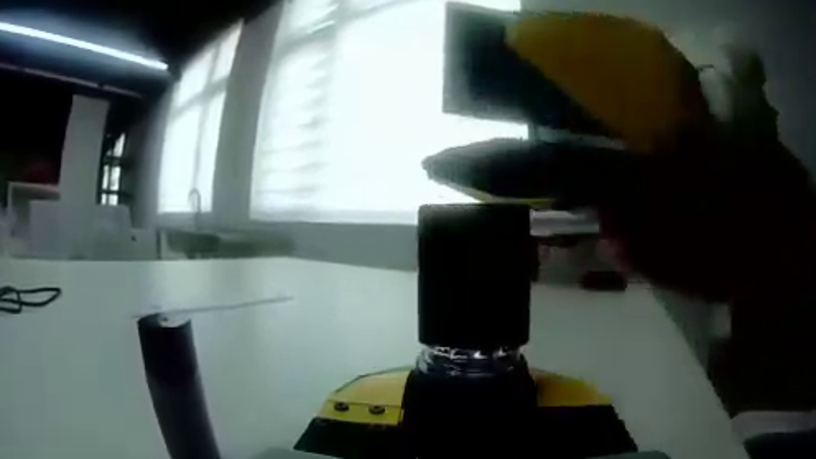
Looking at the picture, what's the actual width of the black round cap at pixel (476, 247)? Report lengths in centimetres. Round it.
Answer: 3 cm
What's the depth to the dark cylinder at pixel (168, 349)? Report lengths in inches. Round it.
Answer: 4 in
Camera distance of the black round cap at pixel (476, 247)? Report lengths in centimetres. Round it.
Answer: 9 cm
